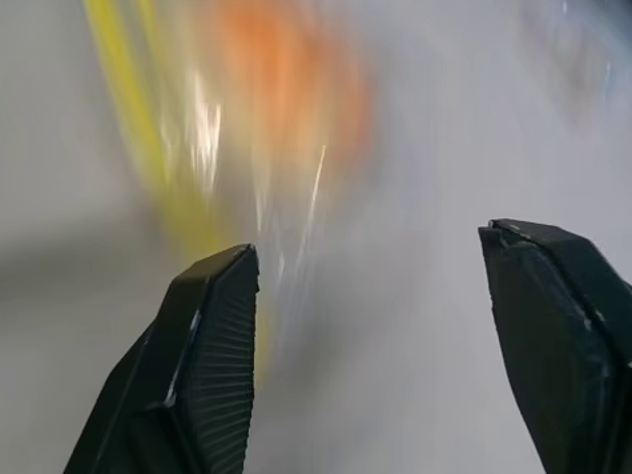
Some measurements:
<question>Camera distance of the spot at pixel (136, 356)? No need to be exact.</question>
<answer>The distance from the camera to the spot at pixel (136, 356) is 3 inches.</answer>
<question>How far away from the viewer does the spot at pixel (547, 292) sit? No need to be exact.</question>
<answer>The z-distance from the camera to the spot at pixel (547, 292) is 3 inches.</answer>
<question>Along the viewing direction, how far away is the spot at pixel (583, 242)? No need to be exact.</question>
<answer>The spot at pixel (583, 242) is at a depth of 3 inches.</answer>
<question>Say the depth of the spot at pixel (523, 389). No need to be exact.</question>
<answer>The depth of the spot at pixel (523, 389) is 3 inches.</answer>
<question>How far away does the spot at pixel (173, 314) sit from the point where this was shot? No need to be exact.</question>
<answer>By my estimate, the spot at pixel (173, 314) is 3 inches from the camera.</answer>
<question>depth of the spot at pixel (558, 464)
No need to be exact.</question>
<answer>The camera depth at the spot at pixel (558, 464) is 3 inches.</answer>
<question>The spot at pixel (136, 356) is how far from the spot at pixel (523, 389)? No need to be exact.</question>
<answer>The distance from the spot at pixel (523, 389) to the spot at pixel (136, 356) is 2 inches.</answer>
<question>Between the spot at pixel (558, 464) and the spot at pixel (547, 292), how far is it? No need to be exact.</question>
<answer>The spot at pixel (558, 464) lies at a distance from the spot at pixel (547, 292) of about 1 inch.</answer>
